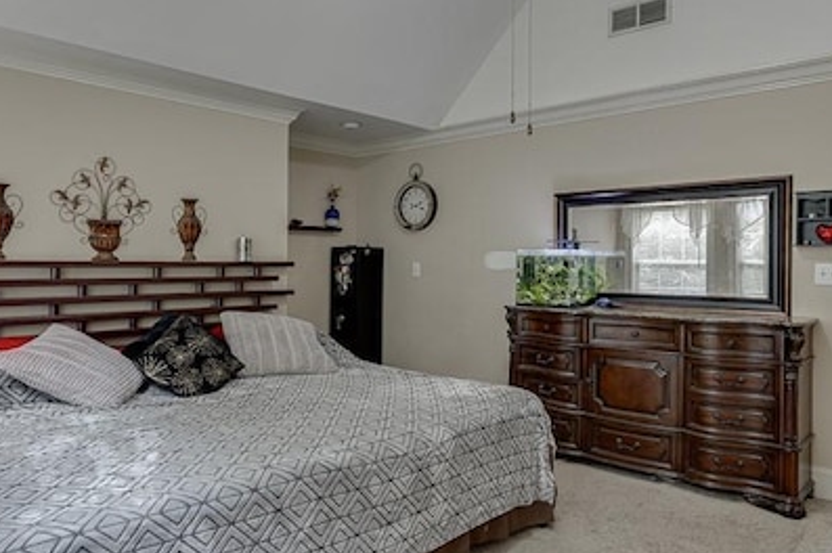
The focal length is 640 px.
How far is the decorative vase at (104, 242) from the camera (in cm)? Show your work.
Edges: (104, 219), (104, 262)
Actual size ≈ 25.1 cm
Size in the image = 262 − 219 = 43 px
Distance from the camera = focal length × actual size ÷ size in the image = 640 × 25.1 ÷ 43 = 373.6 cm
